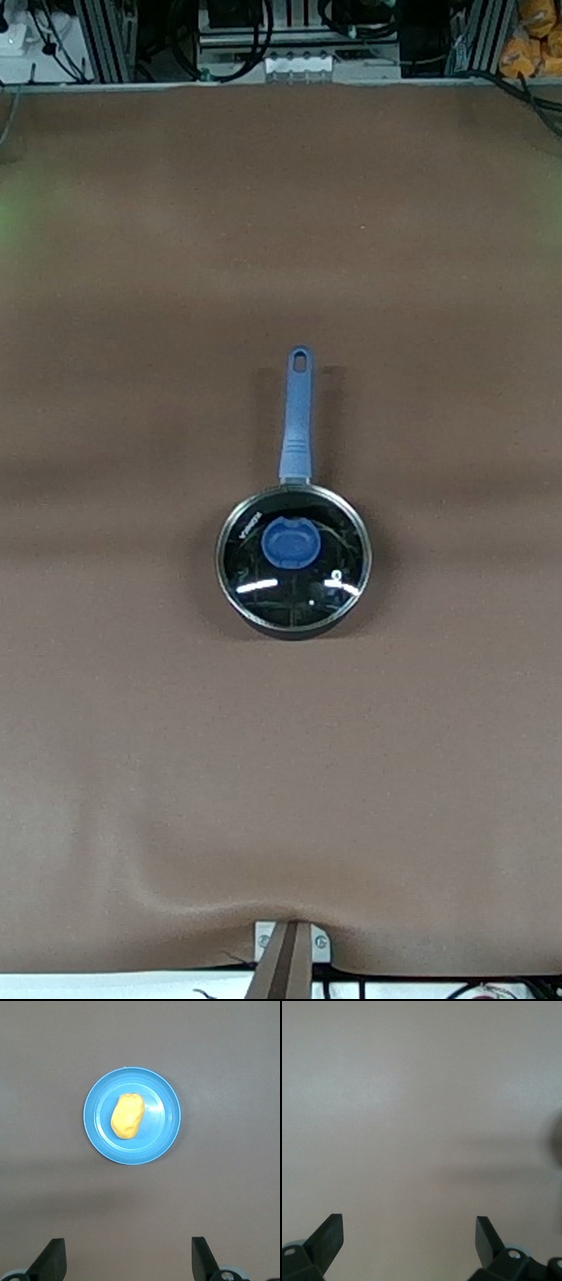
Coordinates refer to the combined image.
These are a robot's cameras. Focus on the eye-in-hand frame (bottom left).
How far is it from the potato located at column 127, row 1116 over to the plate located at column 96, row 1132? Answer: About 0.084 m.
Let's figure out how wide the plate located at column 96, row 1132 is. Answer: About 0.198 m.
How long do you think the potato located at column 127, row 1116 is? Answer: About 0.089 m.
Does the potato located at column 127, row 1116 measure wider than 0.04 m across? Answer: Yep.
